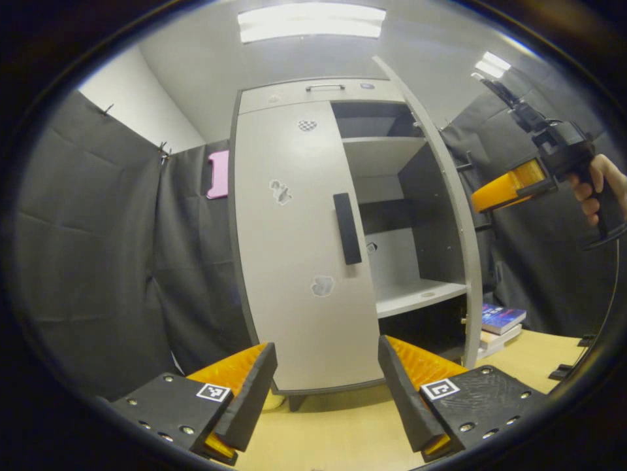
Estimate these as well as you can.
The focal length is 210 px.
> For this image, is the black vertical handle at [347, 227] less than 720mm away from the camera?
yes
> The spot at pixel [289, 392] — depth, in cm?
It's 39.3cm away.
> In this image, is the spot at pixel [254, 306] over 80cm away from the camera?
no
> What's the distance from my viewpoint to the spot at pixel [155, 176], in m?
Maybe 0.917m.
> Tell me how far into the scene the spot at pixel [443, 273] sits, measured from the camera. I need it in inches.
Around 21.2in.
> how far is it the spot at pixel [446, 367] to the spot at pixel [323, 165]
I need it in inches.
Just about 18.7in.
